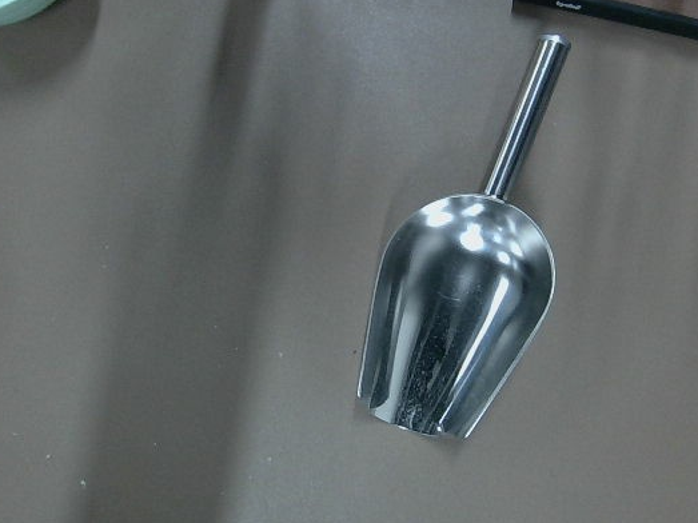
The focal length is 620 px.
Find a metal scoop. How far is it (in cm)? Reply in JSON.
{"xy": [467, 271], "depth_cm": 35.9}
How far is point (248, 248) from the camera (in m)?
0.383
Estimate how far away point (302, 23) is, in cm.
39.0
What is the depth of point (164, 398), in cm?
37.7
